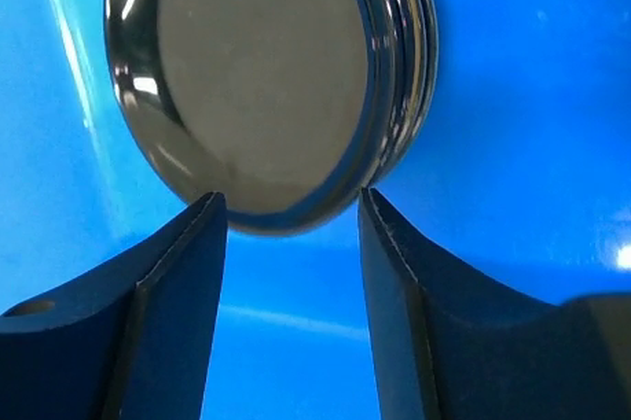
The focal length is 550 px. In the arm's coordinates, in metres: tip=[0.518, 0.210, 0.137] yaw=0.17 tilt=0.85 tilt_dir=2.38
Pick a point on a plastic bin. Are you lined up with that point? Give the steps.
Plastic bin: pixel (575, 162)
Spot straight below the gripper: (394, 150)
Gap right in the picture ≈ 0.055 m
Gap up in the picture ≈ -0.005 m
Picture right, in the arm's axes = (cos(yaw), sin(yaw)) = (cos(0.17), sin(0.17)) = (0.986, 0.169)
Picture up, in the arm's axes = (-sin(yaw), cos(yaw)) = (-0.169, 0.986)
Move = gap right * picture right + gap up * picture up = 0.055 * (0.986, 0.169) + (-0.005) * (-0.169, 0.986) = (0.055, 0.004) m
New position = tip + move = (0.518, 0.210) + (0.055, 0.004) = (0.573, 0.214) m
Length of the move = sqrt(0.055^2 + 0.004^2) = 0.055 m
Lined up (within 0.02 m)? 0.055 >= 0.02, so no
